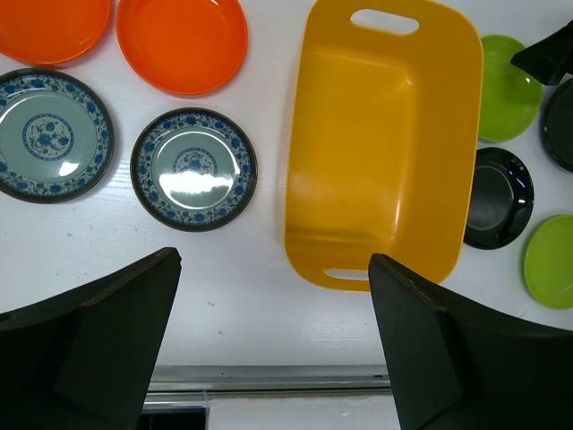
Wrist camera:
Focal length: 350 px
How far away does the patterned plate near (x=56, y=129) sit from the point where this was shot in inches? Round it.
16 in
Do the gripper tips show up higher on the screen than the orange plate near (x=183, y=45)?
no
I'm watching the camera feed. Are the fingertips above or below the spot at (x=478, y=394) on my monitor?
above
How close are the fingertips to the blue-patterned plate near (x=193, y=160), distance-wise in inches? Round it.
13 in
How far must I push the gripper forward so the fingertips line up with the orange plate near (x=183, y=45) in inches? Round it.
14 in
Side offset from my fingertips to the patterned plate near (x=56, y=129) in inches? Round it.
left by 10 in
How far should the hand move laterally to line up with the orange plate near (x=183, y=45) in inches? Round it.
left by 5 in
